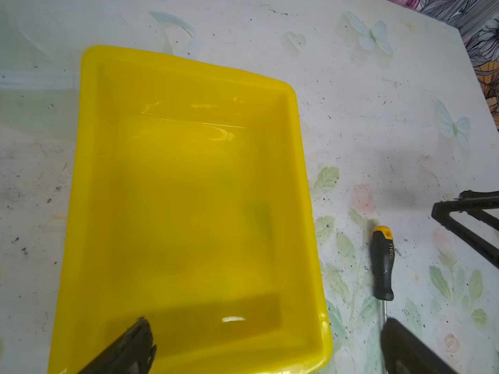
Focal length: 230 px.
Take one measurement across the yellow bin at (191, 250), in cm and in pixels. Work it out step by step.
Actual span ~ 17.4 cm
Edges: (68, 224), (316, 252)
Span in the image = sqrt((316 - 68)**2 + (252 - 224)**2) = 250 px
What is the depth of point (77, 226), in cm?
14.4
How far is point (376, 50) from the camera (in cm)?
44.6
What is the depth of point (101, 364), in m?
0.07
